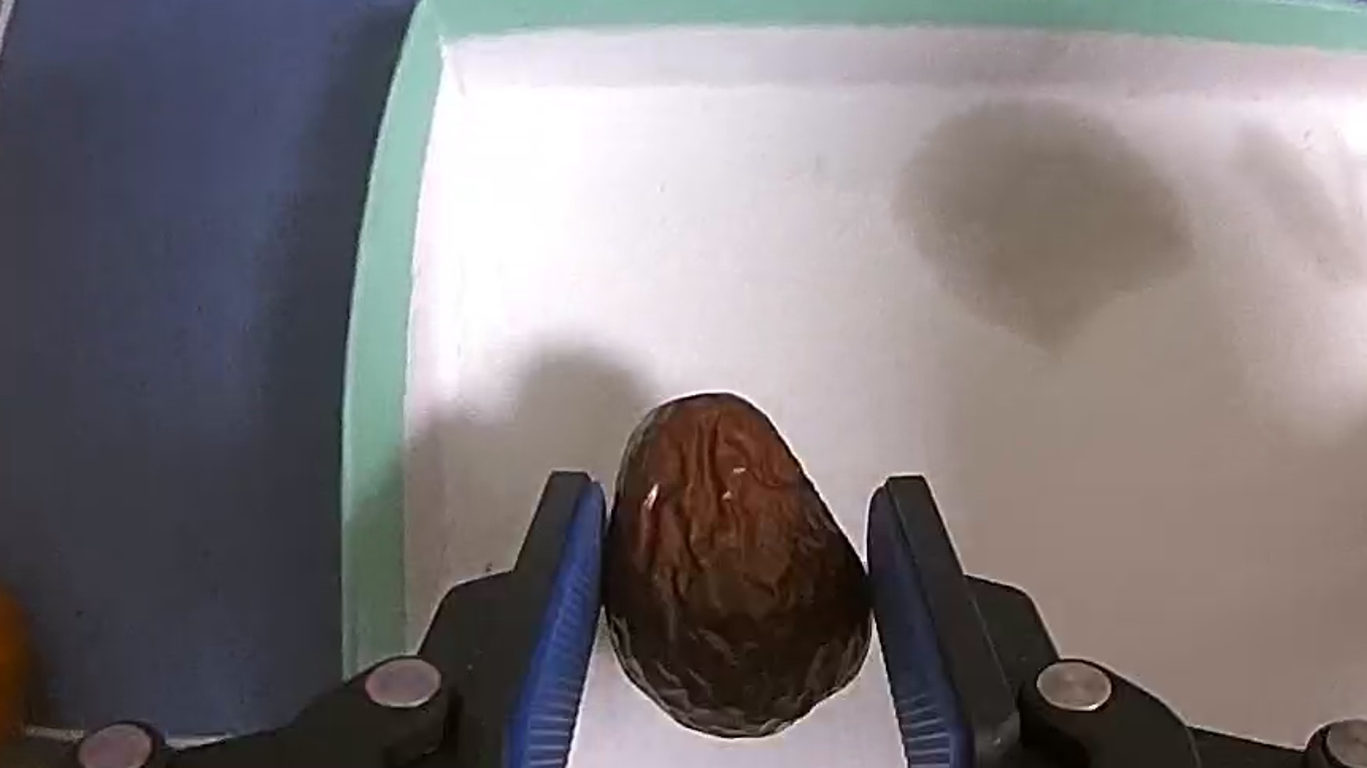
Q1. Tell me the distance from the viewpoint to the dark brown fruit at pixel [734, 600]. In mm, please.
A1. Roughly 106 mm from the viewpoint.

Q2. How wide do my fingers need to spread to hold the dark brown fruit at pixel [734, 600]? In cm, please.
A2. 3.1 cm wide.

